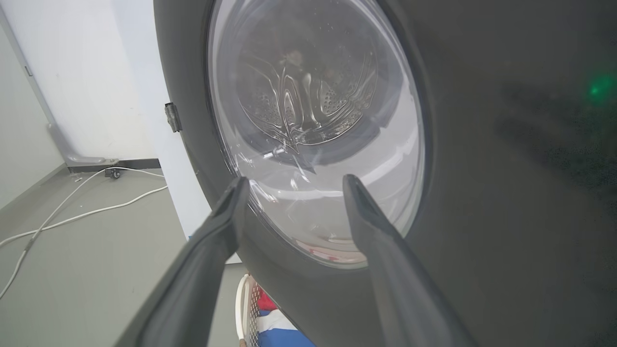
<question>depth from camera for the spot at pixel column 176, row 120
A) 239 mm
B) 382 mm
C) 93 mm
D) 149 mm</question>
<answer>B) 382 mm</answer>
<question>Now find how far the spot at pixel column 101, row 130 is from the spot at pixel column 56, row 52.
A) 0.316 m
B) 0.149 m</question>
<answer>A) 0.316 m</answer>
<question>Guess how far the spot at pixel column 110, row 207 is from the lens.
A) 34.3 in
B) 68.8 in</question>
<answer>A) 34.3 in</answer>
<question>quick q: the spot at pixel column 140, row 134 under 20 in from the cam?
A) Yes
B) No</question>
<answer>B) No</answer>
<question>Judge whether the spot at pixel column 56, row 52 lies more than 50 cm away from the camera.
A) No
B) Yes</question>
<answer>B) Yes</answer>
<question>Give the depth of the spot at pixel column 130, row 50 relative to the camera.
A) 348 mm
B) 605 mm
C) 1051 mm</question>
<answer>A) 348 mm</answer>
